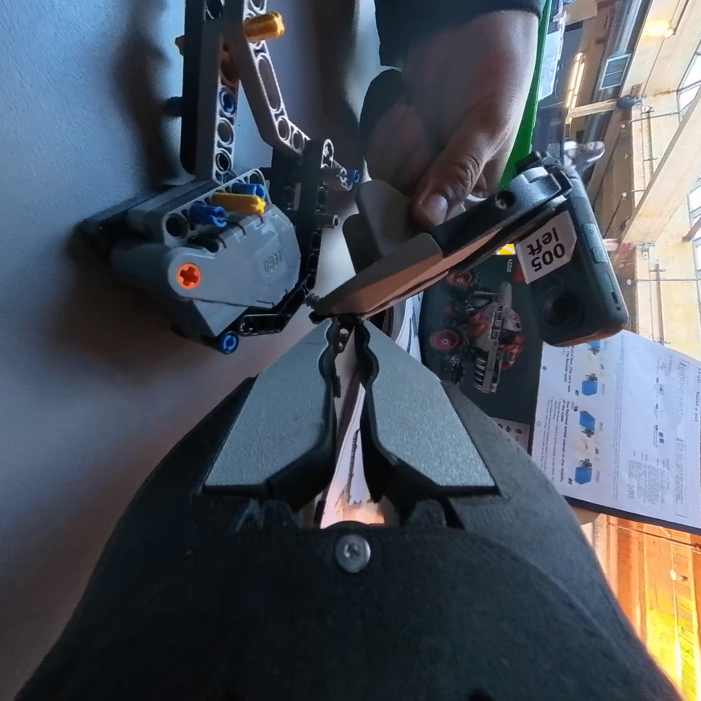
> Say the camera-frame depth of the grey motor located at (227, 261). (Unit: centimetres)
About 8.4 cm from the camera.
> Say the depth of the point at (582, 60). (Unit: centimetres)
About 473.9 cm from the camera.
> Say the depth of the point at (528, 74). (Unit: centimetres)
About 14.6 cm from the camera.
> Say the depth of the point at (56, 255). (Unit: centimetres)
About 7.5 cm from the camera.
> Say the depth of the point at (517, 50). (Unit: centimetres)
About 13.9 cm from the camera.
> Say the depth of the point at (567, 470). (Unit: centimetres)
About 42.9 cm from the camera.
